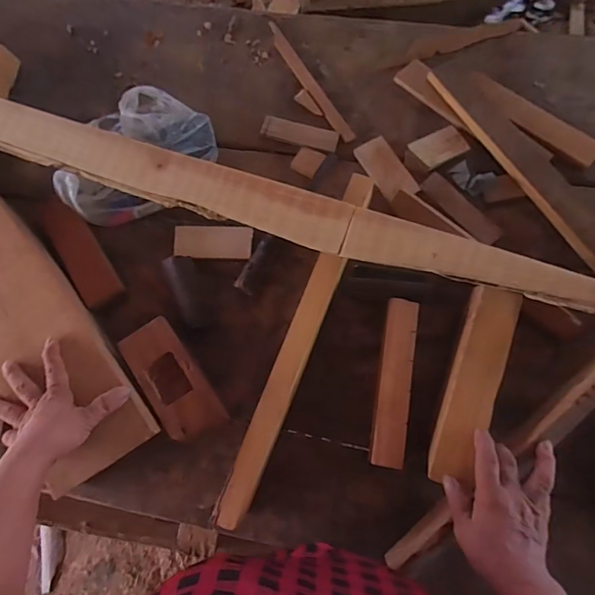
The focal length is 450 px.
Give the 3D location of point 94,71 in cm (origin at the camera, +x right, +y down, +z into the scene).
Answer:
(-33.9, -37.7, 74.9)

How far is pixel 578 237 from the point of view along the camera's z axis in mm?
587

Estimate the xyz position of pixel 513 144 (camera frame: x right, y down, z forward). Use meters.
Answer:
(0.309, -0.218, 0.640)

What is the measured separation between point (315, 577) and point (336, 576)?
2.0cm

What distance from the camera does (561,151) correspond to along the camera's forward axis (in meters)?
0.65

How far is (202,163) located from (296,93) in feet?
0.75

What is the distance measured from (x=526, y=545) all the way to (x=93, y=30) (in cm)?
96.5

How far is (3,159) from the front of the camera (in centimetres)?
69.8

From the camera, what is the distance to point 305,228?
544 mm

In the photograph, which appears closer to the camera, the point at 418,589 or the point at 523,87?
the point at 418,589

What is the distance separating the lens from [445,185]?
2.086ft

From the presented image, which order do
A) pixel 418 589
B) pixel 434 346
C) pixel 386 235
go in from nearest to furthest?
pixel 418 589, pixel 386 235, pixel 434 346

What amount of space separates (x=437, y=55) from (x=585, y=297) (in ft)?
1.56

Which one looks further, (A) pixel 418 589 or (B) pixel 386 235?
(B) pixel 386 235

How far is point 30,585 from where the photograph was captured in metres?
1.16

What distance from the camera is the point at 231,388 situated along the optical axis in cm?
58.6

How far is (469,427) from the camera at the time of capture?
0.49 metres

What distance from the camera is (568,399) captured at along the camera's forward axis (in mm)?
500

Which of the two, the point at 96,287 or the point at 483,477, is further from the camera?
the point at 96,287

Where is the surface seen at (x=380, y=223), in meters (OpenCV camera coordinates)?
(0.100, -0.089, 0.535)

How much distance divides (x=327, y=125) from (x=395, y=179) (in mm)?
140

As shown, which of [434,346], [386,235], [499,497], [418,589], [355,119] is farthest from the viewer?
[355,119]

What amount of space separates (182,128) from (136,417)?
41.8 centimetres
